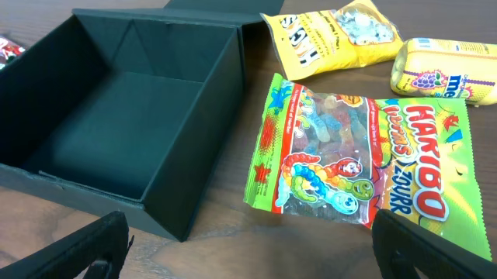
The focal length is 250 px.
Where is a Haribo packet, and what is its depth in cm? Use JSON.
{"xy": [358, 155], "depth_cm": 20.9}
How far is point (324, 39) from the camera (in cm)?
29.2
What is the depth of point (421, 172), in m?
0.196
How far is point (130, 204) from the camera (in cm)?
13.6
